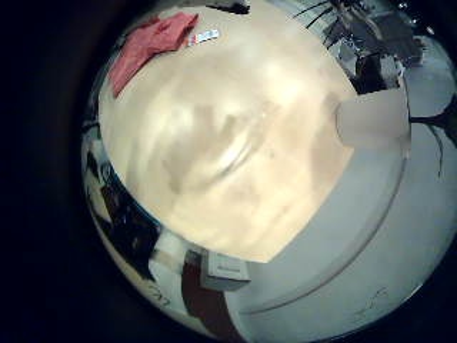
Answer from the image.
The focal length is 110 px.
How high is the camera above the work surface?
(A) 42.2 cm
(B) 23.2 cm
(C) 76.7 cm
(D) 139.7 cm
B
